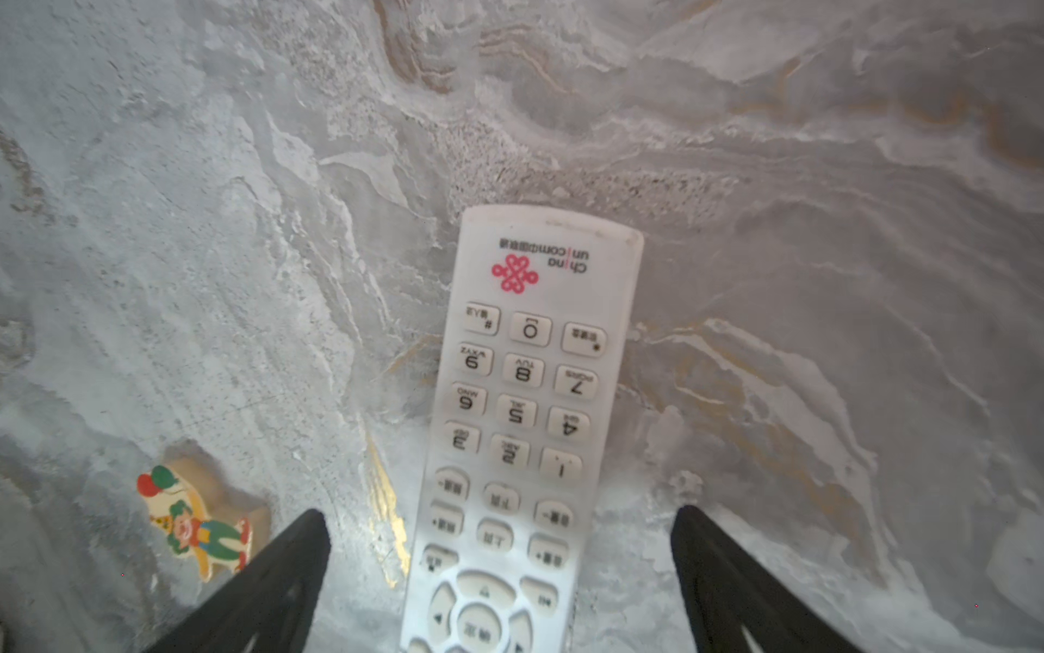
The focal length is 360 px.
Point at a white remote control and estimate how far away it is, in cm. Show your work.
Location: (545, 275)
Opposite edges: (431, 423), (603, 449)
Span in pixels = √((603 − 431)² + (449 − 423)²) = 174 px
Real span ≈ 5.0 cm
Depth = focal length × real span ÷ span in pixels = 360 × 5.0 ÷ 174 = 10.3 cm
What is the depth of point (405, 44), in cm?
12.7
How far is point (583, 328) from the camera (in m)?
0.096
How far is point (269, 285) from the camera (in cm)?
13.9
